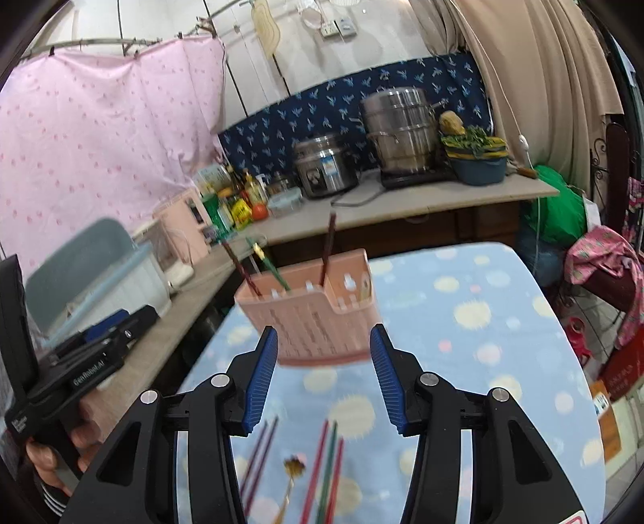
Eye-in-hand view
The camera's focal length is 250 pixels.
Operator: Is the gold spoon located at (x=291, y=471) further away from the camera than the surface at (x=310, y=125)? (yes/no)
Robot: no
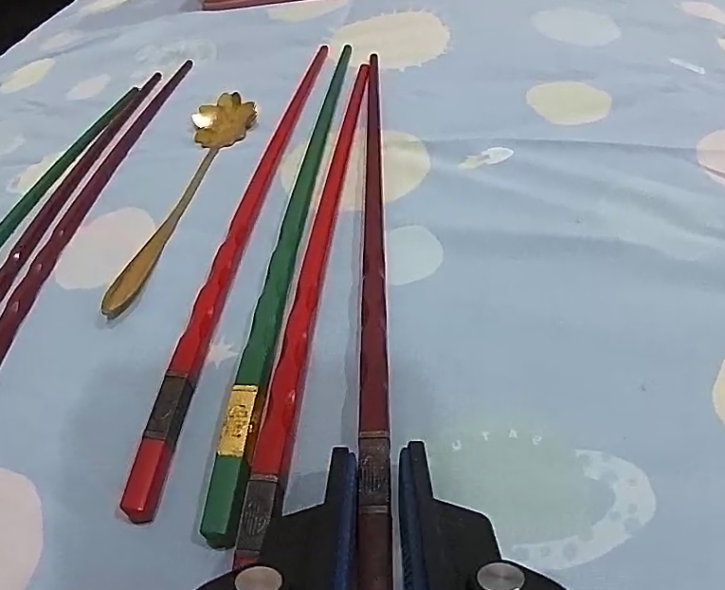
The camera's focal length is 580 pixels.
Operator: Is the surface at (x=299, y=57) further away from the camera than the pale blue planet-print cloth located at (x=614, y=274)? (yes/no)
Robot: yes
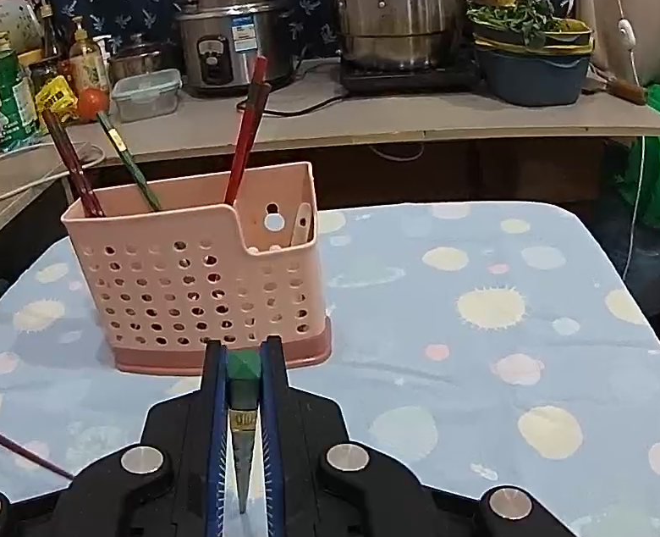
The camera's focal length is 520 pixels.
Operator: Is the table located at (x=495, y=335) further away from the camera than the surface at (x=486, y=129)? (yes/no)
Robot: no
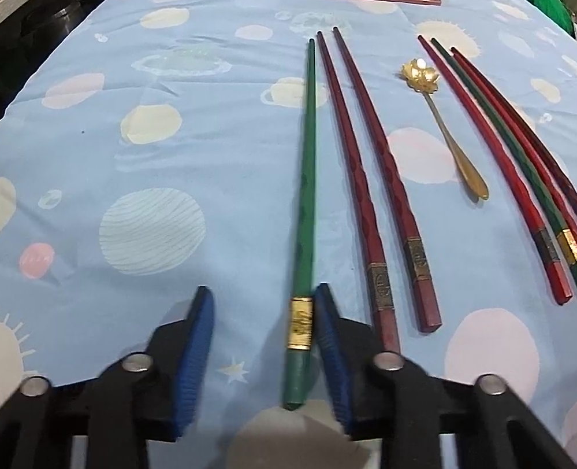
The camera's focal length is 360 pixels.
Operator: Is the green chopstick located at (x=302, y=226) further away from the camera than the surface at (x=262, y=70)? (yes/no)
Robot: no
